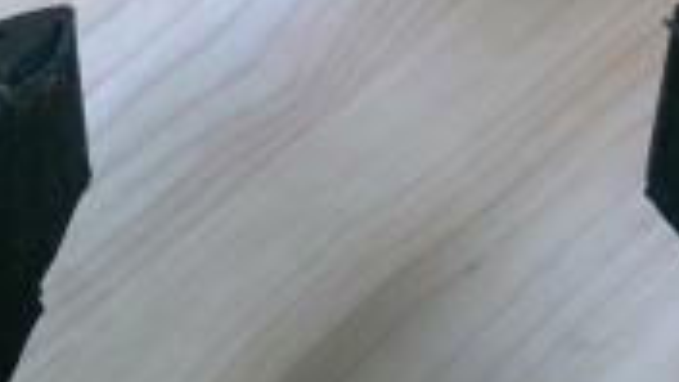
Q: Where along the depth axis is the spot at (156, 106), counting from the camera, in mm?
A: around 167mm
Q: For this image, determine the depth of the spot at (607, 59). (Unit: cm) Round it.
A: around 17cm
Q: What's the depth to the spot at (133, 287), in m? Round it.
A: around 0.16m
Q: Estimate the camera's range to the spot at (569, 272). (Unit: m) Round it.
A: around 0.16m
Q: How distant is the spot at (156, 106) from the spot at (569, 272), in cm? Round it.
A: around 9cm
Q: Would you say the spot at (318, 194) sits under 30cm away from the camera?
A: yes
